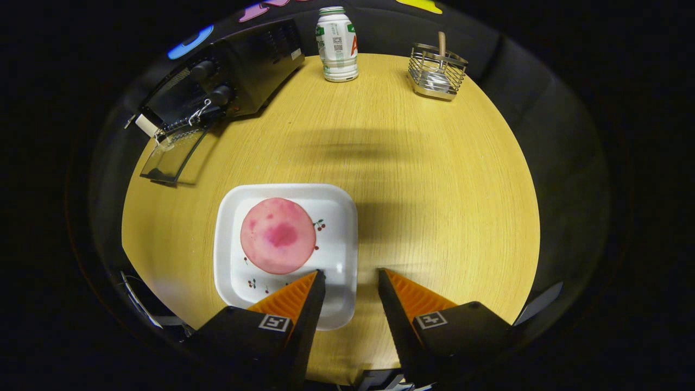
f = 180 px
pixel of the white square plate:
(337,218)
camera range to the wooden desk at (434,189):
0.172 metres
